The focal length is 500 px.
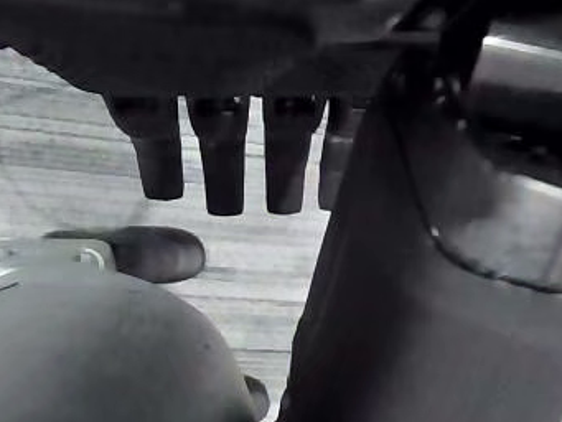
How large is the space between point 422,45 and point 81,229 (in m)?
0.622

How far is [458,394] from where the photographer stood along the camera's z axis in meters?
0.065

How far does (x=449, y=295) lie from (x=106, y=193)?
1.993 ft

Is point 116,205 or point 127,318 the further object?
point 116,205

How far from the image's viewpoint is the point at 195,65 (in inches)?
2.91

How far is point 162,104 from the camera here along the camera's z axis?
0.122 meters

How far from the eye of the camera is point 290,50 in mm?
67

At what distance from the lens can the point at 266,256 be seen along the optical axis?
25.84 inches

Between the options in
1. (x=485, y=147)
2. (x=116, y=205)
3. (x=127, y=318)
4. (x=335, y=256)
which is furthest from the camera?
(x=116, y=205)

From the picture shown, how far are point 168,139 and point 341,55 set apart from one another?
0.087 m

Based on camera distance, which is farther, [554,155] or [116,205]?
[116,205]

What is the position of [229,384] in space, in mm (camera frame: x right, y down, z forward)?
(-12, 41, 115)

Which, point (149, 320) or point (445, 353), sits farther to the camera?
point (149, 320)

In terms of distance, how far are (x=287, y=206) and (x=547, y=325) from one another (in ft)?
0.411

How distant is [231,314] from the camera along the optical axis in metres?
0.657

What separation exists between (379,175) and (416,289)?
0.050 ft

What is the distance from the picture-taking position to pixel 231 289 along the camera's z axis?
65.4 centimetres

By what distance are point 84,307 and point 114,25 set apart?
0.073 meters

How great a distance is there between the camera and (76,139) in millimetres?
607

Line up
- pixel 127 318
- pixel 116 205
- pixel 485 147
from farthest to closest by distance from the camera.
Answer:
pixel 116 205 > pixel 127 318 > pixel 485 147

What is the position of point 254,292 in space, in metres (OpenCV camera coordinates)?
(-0.036, 0.110, 0.659)

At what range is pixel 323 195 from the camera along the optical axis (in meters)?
0.157

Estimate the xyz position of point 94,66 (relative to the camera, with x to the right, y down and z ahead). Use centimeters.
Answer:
(-2.8, -2.2, 7.7)
